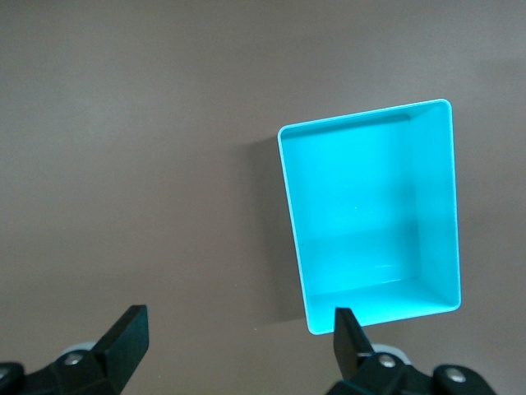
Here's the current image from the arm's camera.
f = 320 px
Test item: indicate whether the turquoise bin at pixel (370, 176) is located left or right of the gripper. Tell me briefly. Answer: Right, judging by the image.
If I'm looking through this camera, how far away is the turquoise bin at pixel (370, 176)? In cm, please. Tell me briefly. Answer: Roughly 54.5 cm from the viewpoint.
